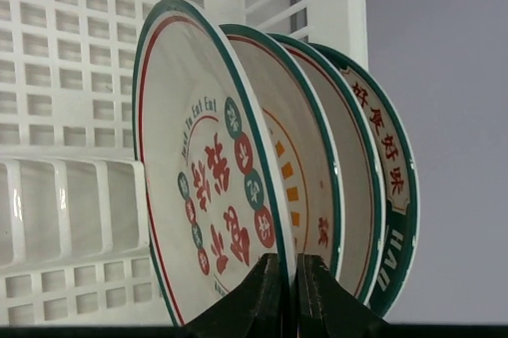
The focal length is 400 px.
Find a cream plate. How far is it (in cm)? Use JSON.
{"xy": [291, 109], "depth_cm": 17.4}
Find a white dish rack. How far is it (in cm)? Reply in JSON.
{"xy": [61, 253], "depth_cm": 23.5}
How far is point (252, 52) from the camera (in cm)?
18.6
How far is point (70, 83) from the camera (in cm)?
27.1
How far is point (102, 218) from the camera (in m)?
0.28
